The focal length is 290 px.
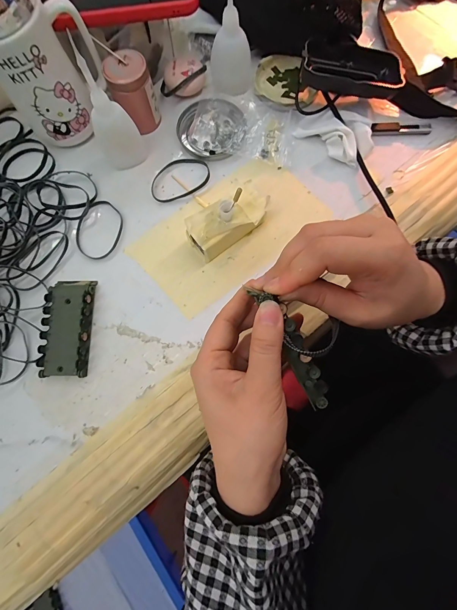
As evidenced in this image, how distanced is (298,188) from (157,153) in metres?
0.169

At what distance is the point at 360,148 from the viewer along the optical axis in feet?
1.053

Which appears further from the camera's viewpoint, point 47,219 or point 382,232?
point 47,219

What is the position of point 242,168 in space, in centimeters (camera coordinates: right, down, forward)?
(1.5, -15.3, 32.6)

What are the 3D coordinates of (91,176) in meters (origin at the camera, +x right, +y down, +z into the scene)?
(-0.158, -0.149, 0.337)

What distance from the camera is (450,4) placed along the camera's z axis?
1.222 feet

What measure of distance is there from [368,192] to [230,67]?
21.1cm

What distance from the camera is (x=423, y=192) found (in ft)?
1.023

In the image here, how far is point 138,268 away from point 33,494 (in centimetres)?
22.9

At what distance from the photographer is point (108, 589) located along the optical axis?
1.570 feet

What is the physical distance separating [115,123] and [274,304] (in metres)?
0.253

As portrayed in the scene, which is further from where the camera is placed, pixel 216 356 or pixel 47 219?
pixel 47 219

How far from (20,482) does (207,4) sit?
608mm

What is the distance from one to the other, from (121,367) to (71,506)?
0.122 m

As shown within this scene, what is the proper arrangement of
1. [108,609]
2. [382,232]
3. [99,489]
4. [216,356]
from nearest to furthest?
[382,232] → [216,356] → [99,489] → [108,609]

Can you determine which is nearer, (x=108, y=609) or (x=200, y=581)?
(x=200, y=581)

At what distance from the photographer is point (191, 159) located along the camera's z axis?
1.100ft

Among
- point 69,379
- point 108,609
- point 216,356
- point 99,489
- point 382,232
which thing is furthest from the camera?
point 108,609

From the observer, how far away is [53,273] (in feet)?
1.009

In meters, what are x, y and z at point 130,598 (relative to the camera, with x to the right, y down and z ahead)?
(-0.162, 0.486, 0.483)

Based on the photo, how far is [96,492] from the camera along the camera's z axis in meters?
0.255

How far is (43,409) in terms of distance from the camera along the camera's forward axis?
0.280 metres

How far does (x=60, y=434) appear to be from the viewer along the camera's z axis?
10.79 inches
